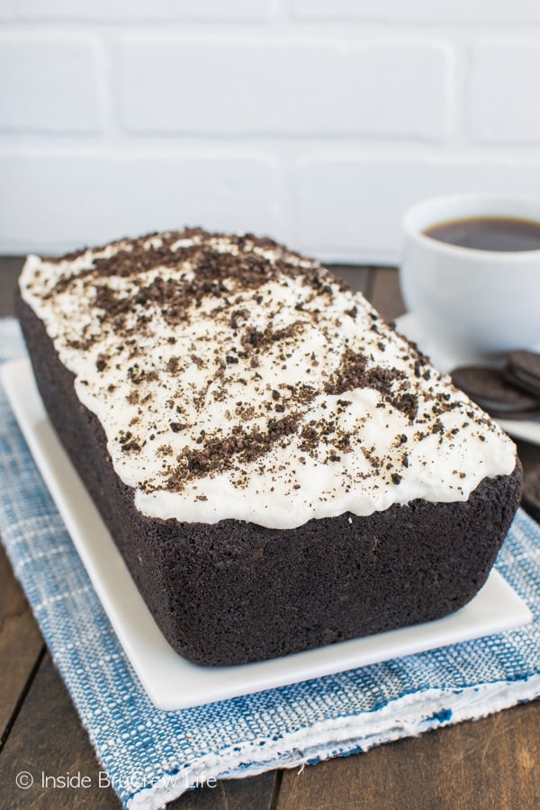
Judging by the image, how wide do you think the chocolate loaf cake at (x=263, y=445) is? 11.7 cm
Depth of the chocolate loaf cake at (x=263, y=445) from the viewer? 43.2 cm
